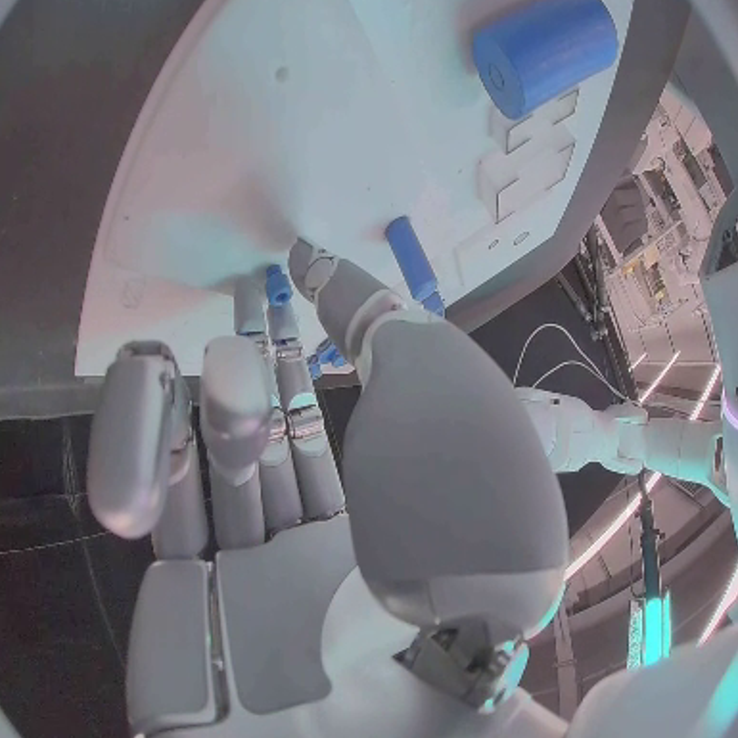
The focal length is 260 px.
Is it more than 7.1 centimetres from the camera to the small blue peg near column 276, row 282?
yes
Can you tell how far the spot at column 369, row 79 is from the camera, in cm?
7.4 centimetres
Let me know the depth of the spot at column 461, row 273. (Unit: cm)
27.7 centimetres
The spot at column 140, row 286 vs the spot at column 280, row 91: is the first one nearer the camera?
no
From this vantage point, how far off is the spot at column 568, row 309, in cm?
67.3 centimetres
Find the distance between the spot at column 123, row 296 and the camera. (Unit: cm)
9.8 centimetres
